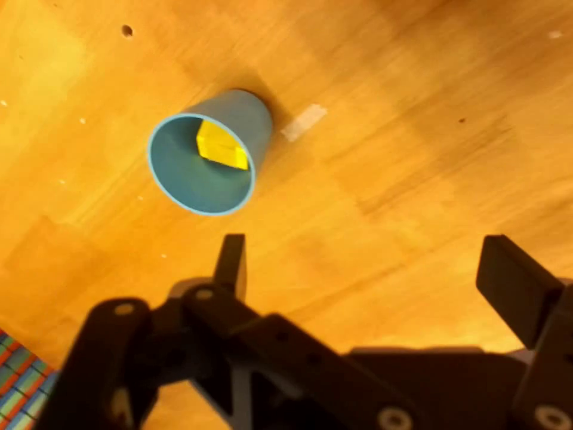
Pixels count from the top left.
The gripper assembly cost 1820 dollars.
Q: whats closer to the camera pixel (430, 358) or the yellow block near (221, 145)
A: pixel (430, 358)
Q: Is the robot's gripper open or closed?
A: Open
Q: So how far away from us is pixel (121, 279) in this picture, in centimeters? Just the number.
A: 52.7
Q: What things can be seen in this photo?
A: Blue cup, yellow block, wooden surface, black gripper, striped multicolored item
Q: Is pixel (463, 200) farther from the camera than pixel (134, 359), or is it the other way around?
A: pixel (463, 200)
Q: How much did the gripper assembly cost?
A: 1820 dollars
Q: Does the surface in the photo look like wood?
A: Yes
